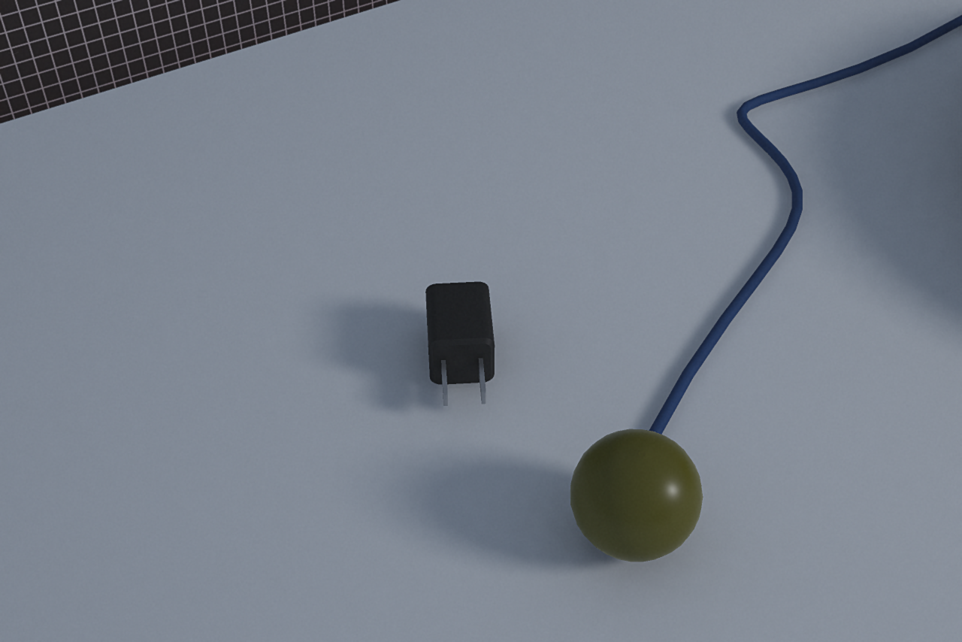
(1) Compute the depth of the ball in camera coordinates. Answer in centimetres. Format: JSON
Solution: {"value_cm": 35.7}
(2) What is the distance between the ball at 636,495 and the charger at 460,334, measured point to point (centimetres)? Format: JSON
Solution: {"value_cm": 9.3}
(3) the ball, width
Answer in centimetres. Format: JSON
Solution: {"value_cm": 3.9}
